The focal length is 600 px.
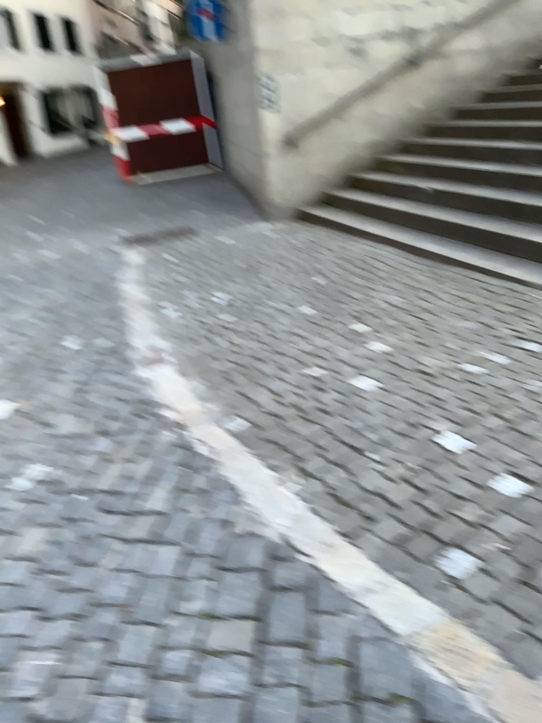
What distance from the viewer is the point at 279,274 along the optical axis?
4660 mm

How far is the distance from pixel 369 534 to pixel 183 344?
7.12 feet

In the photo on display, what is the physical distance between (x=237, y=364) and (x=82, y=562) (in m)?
1.62

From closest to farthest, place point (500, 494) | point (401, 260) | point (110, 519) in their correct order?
1. point (500, 494)
2. point (110, 519)
3. point (401, 260)

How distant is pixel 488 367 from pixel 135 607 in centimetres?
206

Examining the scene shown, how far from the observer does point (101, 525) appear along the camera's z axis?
224cm

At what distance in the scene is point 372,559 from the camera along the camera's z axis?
186cm

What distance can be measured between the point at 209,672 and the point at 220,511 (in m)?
0.71

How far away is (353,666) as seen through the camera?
1.54 m

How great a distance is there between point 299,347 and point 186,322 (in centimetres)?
100

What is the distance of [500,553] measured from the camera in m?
1.87

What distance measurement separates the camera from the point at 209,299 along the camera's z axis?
442 centimetres

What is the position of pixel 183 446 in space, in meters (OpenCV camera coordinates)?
(-0.39, 0.42, 2.71)

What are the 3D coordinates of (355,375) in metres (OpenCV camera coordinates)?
(0.44, 0.11, 3.07)

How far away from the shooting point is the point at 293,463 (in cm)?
245

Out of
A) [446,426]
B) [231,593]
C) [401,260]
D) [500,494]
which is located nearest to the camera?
[231,593]

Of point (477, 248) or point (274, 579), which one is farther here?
point (477, 248)

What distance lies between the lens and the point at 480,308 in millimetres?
3814

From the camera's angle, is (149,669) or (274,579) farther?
(274,579)

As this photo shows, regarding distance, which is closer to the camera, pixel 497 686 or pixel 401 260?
pixel 497 686

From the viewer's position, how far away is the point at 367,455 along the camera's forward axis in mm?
2398

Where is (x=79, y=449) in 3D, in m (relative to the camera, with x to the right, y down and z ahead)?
(-0.89, 0.45, 2.83)

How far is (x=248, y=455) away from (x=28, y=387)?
1.69m
